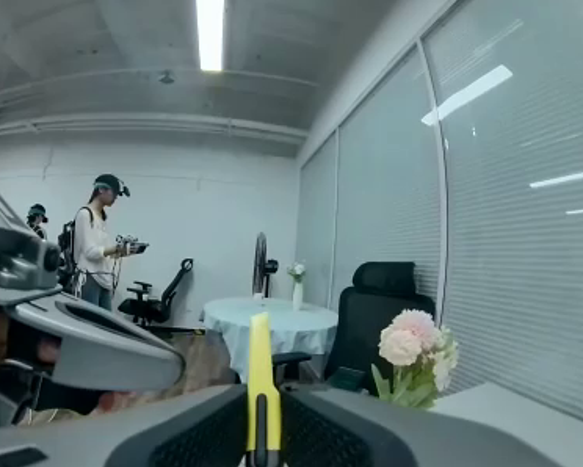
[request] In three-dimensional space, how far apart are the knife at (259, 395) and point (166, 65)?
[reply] Looks like 394.1 cm.
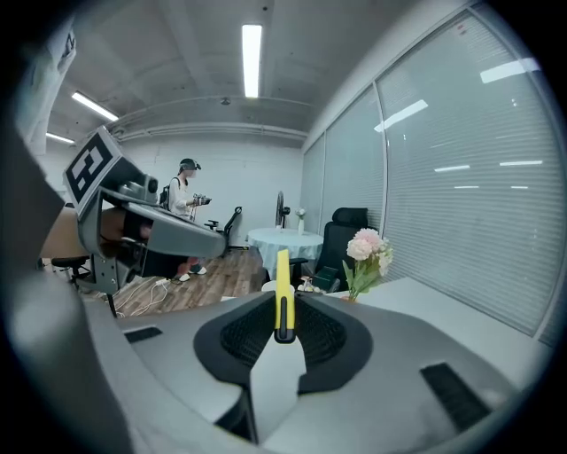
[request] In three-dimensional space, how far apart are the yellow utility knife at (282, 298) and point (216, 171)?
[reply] Looks like 355.0 cm.
